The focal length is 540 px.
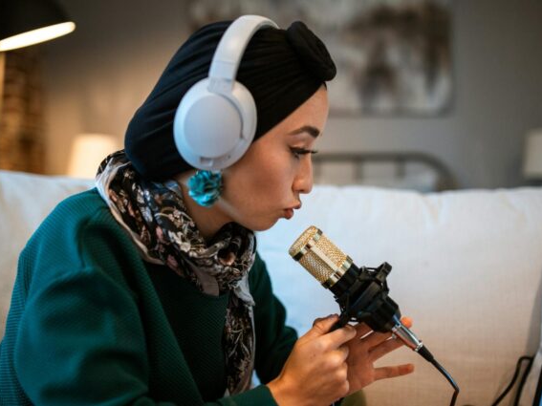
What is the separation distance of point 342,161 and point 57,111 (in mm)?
1650

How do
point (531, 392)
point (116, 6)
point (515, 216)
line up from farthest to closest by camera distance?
point (116, 6)
point (515, 216)
point (531, 392)

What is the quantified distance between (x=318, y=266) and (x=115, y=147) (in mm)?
2311

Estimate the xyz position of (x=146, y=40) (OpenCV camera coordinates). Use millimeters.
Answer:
(-707, -925, 3098)

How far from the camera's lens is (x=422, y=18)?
3122mm

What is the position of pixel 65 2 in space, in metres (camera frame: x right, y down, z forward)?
(-1.15, -1.12, 3.04)

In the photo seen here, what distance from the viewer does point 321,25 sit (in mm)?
3107

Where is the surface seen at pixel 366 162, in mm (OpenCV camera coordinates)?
(553, -232, 3155)

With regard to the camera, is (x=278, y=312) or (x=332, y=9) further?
(x=332, y=9)

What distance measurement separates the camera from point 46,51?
119 inches

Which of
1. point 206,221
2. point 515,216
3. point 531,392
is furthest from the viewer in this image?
point 515,216

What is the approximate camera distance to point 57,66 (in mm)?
3058

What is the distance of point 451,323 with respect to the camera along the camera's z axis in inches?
42.2

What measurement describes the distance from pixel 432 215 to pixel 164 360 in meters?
0.74

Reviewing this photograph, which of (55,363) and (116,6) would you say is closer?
(55,363)

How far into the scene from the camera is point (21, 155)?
2.85 meters

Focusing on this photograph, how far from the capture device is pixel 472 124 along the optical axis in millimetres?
3174

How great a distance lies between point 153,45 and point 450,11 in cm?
172

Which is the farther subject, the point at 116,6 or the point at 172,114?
the point at 116,6

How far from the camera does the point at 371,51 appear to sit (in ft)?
10.2

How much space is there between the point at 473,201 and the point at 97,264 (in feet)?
2.98

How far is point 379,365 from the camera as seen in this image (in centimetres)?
106

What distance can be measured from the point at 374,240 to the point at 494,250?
9.7 inches
